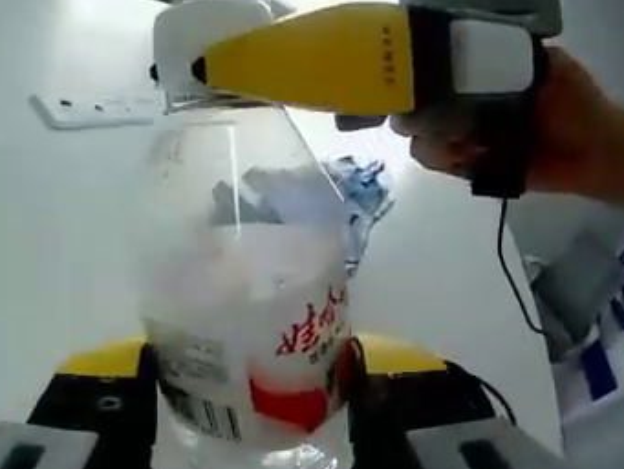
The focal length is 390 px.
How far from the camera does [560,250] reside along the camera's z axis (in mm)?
2055

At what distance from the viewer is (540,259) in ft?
6.859

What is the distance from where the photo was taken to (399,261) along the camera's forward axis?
425 mm

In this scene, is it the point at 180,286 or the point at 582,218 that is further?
the point at 582,218

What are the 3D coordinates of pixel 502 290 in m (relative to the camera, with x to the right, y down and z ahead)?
(0.309, 0.099, 0.568)

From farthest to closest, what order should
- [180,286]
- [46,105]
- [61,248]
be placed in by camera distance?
[46,105], [61,248], [180,286]

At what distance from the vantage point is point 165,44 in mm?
73

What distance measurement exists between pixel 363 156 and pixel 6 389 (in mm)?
652

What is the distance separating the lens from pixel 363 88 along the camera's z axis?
0.078 meters

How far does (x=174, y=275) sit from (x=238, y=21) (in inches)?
2.36

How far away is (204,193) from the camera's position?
8.4 cm

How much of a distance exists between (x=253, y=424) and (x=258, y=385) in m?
0.015

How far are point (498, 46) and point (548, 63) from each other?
7.6cm

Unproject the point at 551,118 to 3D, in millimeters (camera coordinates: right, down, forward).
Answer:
(115, -48, 150)

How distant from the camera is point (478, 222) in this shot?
0.856m

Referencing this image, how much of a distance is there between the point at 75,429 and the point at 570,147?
0.216 m

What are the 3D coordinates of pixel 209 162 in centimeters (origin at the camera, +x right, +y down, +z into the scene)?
(-2.3, -1.6, 8.4)

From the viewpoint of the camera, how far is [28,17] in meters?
0.348

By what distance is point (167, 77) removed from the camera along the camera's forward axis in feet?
0.250

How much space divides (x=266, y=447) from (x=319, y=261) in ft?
0.193

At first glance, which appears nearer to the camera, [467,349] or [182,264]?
[182,264]

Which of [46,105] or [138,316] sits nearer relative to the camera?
[138,316]

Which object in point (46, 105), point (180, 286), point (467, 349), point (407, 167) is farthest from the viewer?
point (407, 167)
